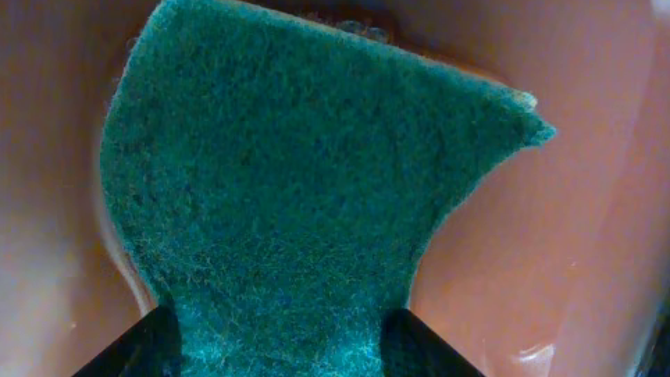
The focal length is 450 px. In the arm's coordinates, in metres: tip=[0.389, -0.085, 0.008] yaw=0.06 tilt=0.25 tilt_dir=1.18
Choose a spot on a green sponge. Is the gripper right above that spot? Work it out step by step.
Green sponge: at (300, 143)
Where the gripper would land: (276, 331)
Gap right in the picture ≈ 0.003 m
Gap up in the picture ≈ 0.042 m
Picture right, in the arm's axes = (cos(yaw), sin(yaw)) = (cos(0.06), sin(0.06)) = (0.998, 0.060)
Picture up, in the arm's axes = (-sin(yaw), cos(yaw)) = (-0.060, 0.998)
Move = gap right × picture right + gap up × picture up = 0.003 × (0.998, 0.060) + 0.042 × (-0.060, 0.998) = (0.000, 0.042) m
Target = tip + move = (0.389, -0.085) + (0.000, 0.042) = (0.389, -0.043) m
Length of the move = √(0.000² + 0.042²) = 0.042 m
Lined up (within 0.02 m)? 0.042 ≥ 0.02, so no
